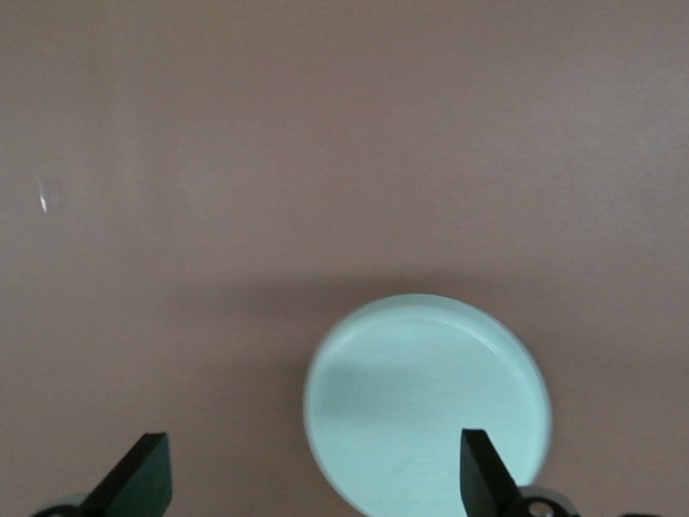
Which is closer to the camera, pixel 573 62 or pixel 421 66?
pixel 573 62

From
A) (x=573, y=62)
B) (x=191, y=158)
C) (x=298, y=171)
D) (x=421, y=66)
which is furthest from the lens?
(x=191, y=158)

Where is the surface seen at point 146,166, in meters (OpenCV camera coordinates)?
(-0.169, -0.079, 0.417)

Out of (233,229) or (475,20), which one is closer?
(475,20)

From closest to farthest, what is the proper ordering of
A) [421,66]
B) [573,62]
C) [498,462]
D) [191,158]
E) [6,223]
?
[498,462]
[573,62]
[421,66]
[191,158]
[6,223]

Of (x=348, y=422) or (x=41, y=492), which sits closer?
(x=348, y=422)

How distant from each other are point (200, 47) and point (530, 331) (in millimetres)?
336

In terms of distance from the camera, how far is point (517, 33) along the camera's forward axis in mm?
327

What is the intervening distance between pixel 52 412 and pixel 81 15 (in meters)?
0.365

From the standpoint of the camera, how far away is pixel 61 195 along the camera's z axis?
445mm

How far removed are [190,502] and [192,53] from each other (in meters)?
0.384

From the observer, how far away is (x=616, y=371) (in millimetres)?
329

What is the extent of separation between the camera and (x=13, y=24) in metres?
0.442

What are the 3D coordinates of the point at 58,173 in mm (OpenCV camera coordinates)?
(-260, -77, 443)

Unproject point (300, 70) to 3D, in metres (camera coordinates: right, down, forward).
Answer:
(-0.034, -0.144, 0.372)

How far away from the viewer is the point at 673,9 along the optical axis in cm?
30.2

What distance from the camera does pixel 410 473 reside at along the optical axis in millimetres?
360

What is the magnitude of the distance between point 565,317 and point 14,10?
53.4 cm

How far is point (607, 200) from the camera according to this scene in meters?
0.321

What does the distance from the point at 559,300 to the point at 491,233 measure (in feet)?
0.214

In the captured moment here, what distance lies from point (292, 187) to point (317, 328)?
0.112 m

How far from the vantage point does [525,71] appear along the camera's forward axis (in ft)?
1.077

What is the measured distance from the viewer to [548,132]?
1.075ft
